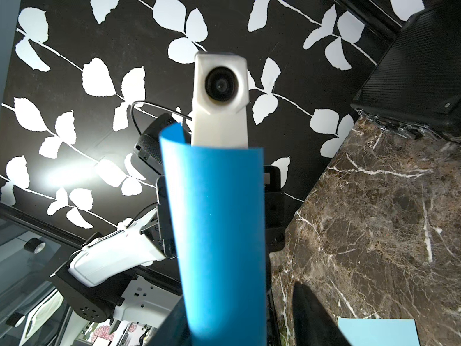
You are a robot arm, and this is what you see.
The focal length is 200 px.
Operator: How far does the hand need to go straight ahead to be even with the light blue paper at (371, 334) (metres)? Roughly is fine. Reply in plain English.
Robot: Projected onto the approach axis, the distance from the fingertips to the light blue paper at (371, 334) comes to 0.10 metres.
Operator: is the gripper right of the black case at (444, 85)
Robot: Nope.
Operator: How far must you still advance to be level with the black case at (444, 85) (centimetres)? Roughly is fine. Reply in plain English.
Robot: Counting only the direction the gripper points, the black case at (444, 85) is ahead of the jaw tips by 24 centimetres.
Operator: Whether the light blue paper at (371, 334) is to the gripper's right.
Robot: Yep.
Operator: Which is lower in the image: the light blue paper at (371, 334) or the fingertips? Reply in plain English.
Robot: In the image, the light blue paper at (371, 334) appears lower than the fingertips.
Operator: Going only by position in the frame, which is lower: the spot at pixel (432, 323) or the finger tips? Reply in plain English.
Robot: In the frame, the spot at pixel (432, 323) appears lower than the finger tips.
